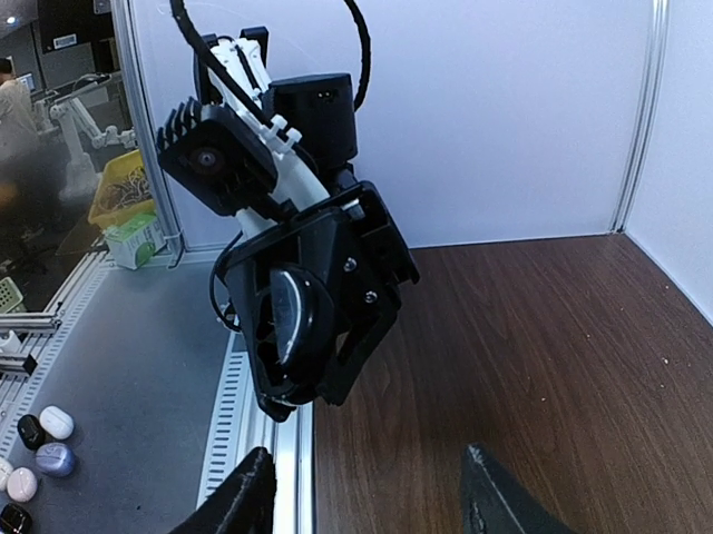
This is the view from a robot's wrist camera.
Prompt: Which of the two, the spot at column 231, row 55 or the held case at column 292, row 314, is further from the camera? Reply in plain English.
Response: Looks like the spot at column 231, row 55.

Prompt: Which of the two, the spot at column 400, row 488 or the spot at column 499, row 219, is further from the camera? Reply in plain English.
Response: Looks like the spot at column 499, row 219.

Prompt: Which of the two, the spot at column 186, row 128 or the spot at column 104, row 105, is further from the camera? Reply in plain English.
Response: Looks like the spot at column 104, row 105.

